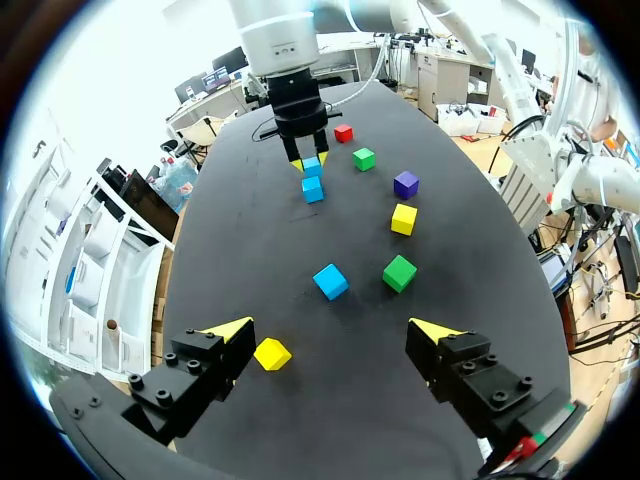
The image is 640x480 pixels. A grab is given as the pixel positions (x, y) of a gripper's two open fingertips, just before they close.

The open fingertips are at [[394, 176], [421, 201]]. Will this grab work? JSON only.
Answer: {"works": true}

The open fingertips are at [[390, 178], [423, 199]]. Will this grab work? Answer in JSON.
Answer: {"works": true}

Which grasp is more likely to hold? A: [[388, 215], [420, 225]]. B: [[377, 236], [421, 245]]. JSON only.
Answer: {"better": "A", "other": "misses"}

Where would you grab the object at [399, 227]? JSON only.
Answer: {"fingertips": [[387, 218], [420, 228]]}

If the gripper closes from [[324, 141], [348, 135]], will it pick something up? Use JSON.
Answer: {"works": false, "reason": "finger_hits_object"}

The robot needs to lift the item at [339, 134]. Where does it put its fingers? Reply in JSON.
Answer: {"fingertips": [[331, 135], [357, 138]]}

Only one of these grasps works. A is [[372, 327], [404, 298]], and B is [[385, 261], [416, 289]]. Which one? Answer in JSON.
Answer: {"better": "B", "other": "finger_hits_object"}

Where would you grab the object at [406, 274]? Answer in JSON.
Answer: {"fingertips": [[377, 279], [419, 276]]}

